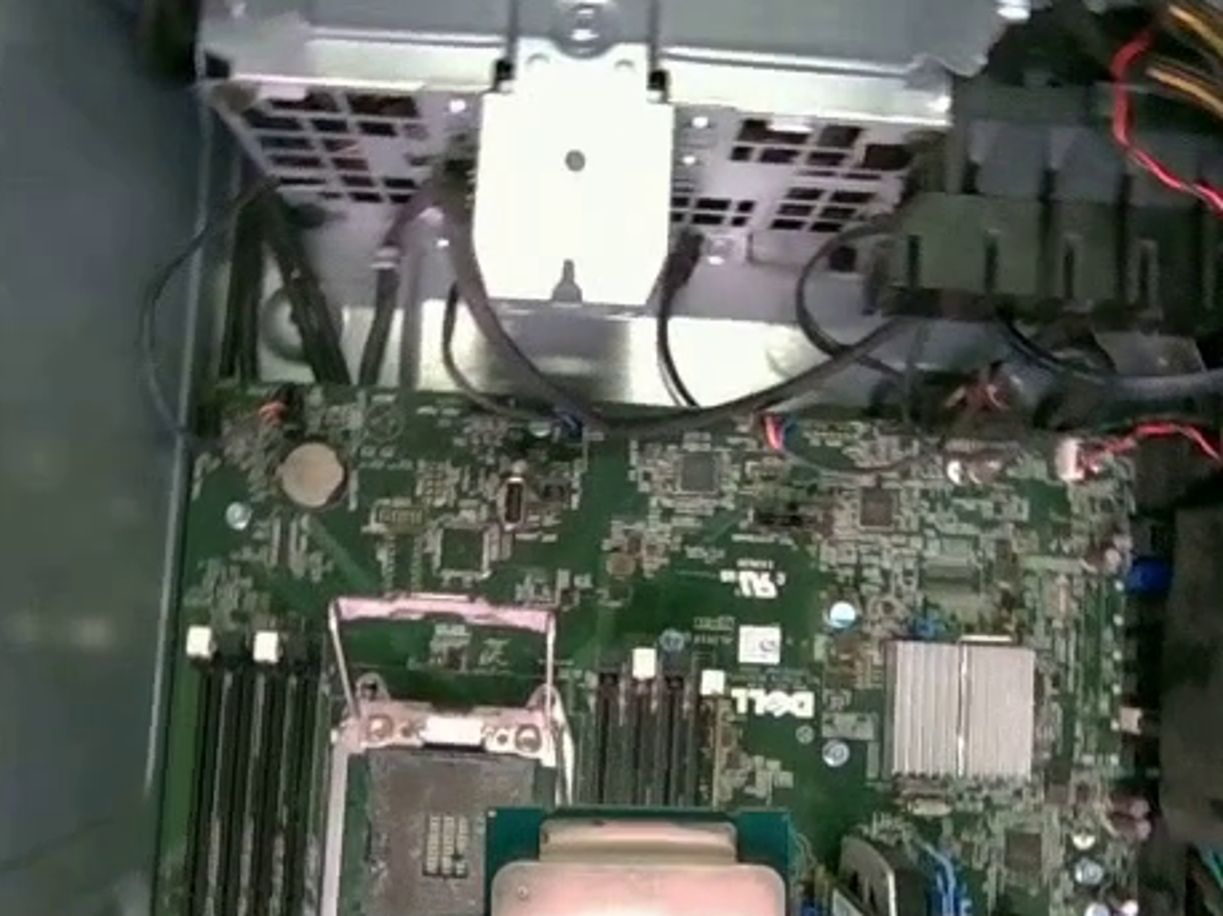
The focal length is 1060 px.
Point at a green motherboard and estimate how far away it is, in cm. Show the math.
Pixel: (455, 612)
Edges: (171, 725), (1119, 741)
Size in the image = √((1119 − 171)² + (741 − 725)²) = 948 px
True size ≈ 30.1 cm
Distance from the camera = focal length × true size / size in the image = 1060 × 30.1 / 948 = 33.7 cm
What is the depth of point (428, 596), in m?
0.34
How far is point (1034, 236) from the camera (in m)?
0.27
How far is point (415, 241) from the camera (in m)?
0.36
